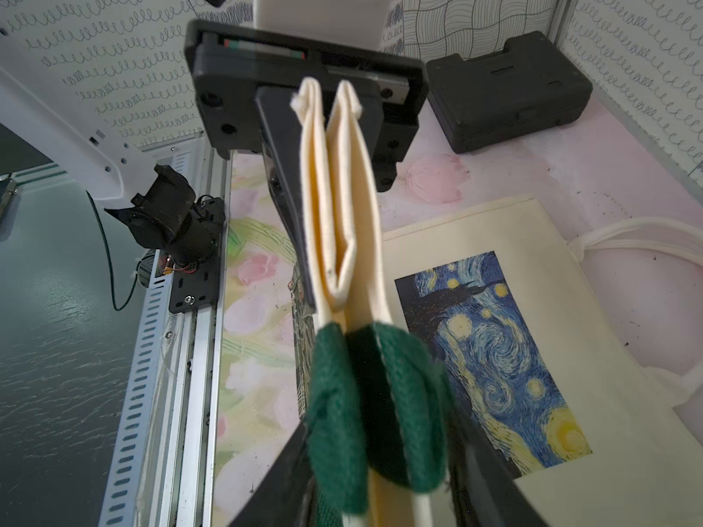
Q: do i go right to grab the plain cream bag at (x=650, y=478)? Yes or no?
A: yes
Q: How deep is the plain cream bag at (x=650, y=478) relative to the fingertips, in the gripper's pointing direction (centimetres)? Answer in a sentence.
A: In the gripper's forward direction, the gap from the tips to the plain cream bag at (x=650, y=478) measures 10.7 centimetres.
